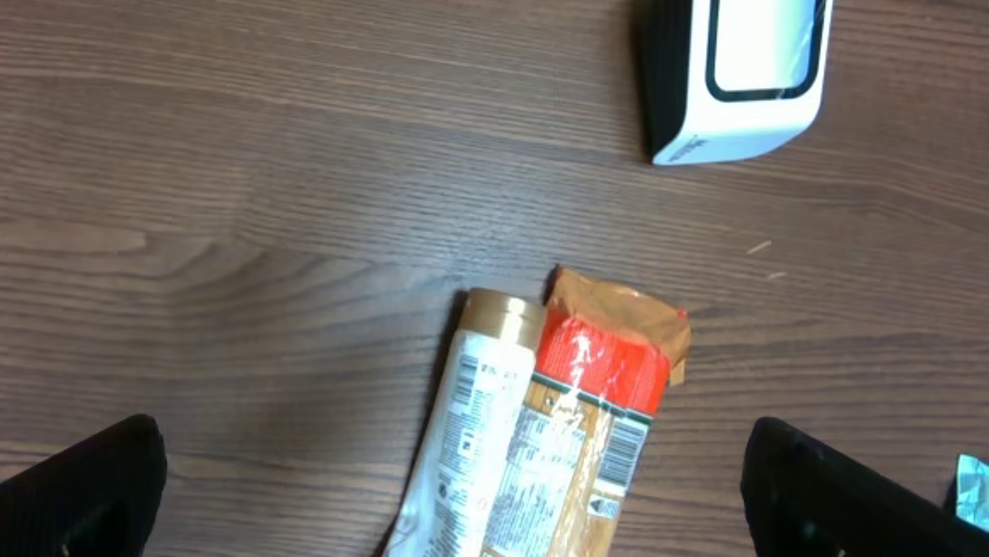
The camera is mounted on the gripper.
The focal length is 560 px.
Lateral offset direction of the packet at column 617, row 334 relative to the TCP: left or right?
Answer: right
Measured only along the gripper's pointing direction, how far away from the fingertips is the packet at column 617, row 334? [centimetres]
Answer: 20.5 centimetres
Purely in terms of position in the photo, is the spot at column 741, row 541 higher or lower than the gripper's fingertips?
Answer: lower
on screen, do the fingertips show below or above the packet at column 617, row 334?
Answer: below
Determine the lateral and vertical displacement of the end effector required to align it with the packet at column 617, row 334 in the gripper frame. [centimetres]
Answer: 10.2 centimetres right; 11.8 centimetres down
